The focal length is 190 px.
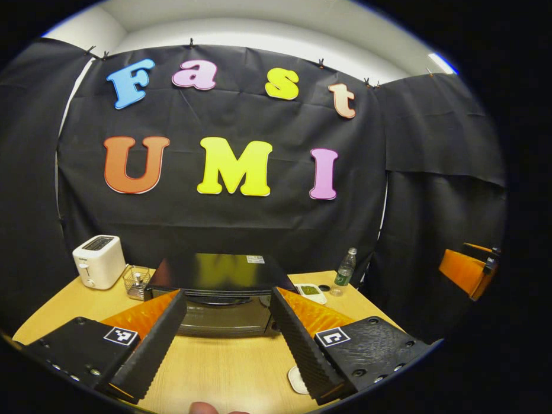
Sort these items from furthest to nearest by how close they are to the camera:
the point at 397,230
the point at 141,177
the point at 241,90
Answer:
the point at 397,230
the point at 241,90
the point at 141,177

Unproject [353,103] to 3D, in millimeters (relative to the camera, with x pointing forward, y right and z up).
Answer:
(852, 476, 645)

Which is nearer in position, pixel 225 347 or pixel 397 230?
pixel 225 347

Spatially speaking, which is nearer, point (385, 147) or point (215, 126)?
point (215, 126)

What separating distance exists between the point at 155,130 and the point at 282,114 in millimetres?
594

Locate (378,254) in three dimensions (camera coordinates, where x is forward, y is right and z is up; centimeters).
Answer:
(93.6, 60.0, -29.1)

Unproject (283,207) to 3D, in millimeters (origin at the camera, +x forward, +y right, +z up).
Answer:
(874, 35, 0)

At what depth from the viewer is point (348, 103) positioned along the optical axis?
850 mm

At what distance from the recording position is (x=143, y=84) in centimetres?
53.3

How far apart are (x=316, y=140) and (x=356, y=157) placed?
23.8cm

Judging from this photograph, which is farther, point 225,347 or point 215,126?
point 215,126

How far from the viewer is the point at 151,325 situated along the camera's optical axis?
6.7 cm

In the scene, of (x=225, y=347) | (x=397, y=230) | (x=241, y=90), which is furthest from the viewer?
(x=397, y=230)

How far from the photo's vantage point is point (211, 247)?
30.06 inches

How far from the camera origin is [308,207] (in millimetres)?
914

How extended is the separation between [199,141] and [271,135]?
331 mm

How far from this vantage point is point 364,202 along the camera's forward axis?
0.927 m

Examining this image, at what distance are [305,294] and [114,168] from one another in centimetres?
92.9

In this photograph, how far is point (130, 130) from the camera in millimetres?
568

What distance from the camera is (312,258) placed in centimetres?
93.3

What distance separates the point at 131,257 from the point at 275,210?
2.297 ft

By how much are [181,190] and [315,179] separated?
617 millimetres

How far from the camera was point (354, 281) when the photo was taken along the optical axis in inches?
39.39
